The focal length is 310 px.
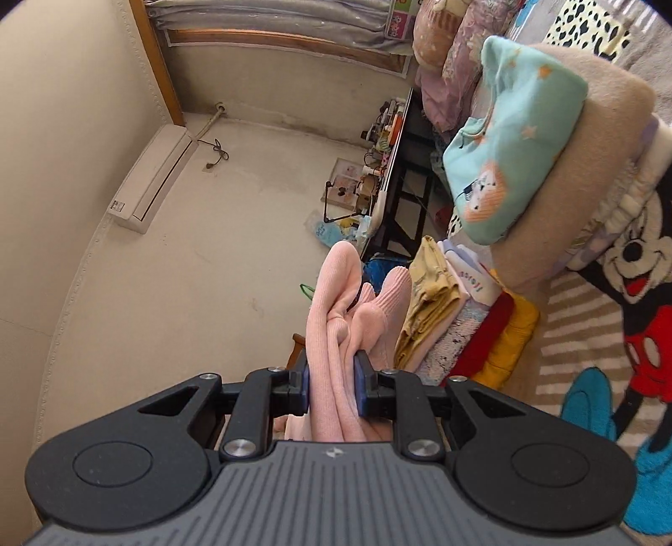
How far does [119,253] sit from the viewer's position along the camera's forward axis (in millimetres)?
1811

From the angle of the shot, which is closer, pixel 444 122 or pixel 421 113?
pixel 444 122

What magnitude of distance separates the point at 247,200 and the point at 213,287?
2.033 feet

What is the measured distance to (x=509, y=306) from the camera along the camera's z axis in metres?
0.364

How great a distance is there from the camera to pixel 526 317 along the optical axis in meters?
0.361

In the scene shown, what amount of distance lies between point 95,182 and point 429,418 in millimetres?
2368

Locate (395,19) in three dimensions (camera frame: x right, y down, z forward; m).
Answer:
(0.302, -1.257, 1.070)

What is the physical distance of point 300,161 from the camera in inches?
82.34

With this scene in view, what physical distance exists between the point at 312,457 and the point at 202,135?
2.590 meters

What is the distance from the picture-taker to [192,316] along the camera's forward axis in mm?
1725

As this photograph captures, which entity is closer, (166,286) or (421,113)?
(421,113)

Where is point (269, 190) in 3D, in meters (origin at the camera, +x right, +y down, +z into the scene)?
(-0.418, -0.624, 2.006)

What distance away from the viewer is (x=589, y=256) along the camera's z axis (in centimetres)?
27.1

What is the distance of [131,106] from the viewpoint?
5.282ft

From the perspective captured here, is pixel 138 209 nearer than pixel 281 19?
No

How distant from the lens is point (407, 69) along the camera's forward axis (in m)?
1.395

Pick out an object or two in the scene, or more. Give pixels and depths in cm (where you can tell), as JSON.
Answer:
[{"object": "grey Mickey Mouse carpet", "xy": [597, 336], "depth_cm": 23.6}, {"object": "teal garment", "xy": [517, 139], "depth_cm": 21.4}, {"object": "black desk", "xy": [403, 177]}]

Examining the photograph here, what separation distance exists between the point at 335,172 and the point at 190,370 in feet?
5.184
